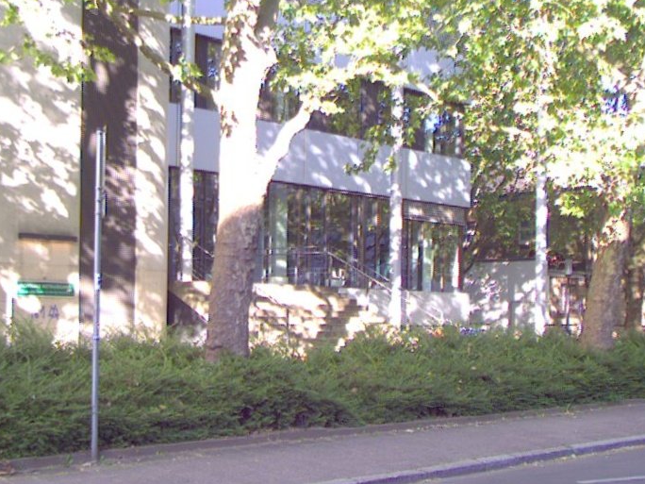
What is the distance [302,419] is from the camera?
37.9ft

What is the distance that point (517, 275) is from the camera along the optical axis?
147 ft

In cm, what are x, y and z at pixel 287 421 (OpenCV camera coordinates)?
(-44, 209, 1125)

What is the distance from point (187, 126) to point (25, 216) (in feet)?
17.2

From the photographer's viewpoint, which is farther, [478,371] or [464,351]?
[464,351]

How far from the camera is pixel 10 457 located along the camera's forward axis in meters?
8.35

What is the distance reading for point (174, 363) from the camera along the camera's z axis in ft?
37.4

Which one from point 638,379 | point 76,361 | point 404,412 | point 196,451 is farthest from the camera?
point 638,379

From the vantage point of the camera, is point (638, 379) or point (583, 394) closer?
point (583, 394)

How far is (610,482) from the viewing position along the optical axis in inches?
364

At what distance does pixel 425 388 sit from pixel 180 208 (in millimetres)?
9818

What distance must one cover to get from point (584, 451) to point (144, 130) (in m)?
11.4

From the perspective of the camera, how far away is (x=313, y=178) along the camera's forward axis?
2984 centimetres

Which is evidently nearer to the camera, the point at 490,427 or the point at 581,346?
the point at 490,427

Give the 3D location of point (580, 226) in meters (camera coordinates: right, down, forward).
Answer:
(12.44, -0.64, 47.44)

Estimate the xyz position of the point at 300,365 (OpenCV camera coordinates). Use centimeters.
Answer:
(-30, 154, 1205)

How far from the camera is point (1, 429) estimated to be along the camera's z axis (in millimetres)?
8677

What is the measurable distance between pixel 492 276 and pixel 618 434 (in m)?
33.0

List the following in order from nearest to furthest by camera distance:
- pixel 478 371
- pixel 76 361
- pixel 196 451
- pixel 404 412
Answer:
pixel 196 451 < pixel 76 361 < pixel 404 412 < pixel 478 371

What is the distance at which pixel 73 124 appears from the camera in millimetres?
18219

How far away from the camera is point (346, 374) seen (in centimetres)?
1298

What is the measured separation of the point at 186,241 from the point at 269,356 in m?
10.3

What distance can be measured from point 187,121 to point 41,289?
18.9 ft
